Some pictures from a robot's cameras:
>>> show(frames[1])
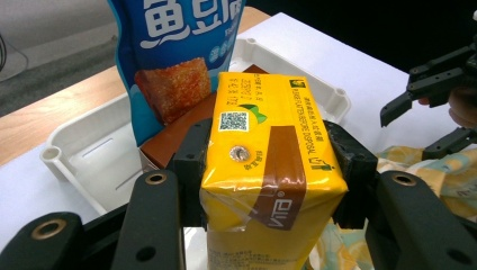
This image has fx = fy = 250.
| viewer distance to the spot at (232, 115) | 9.0cm |
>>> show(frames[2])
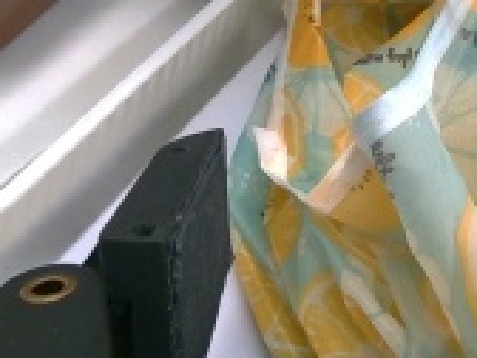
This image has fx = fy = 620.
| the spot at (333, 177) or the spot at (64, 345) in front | The spot at (64, 345) |
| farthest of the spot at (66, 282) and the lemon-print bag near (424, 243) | The lemon-print bag near (424, 243) |
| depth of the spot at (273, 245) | 19.1cm |
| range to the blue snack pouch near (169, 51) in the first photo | 20.1cm |
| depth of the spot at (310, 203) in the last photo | 15.8cm |
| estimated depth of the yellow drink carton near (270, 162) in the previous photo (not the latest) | 7.6cm |
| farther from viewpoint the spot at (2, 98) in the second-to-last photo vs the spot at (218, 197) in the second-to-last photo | The spot at (2, 98) in the second-to-last photo |
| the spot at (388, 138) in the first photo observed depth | 36.2cm |
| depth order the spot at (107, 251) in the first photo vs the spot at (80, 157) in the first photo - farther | The spot at (80, 157) in the first photo |
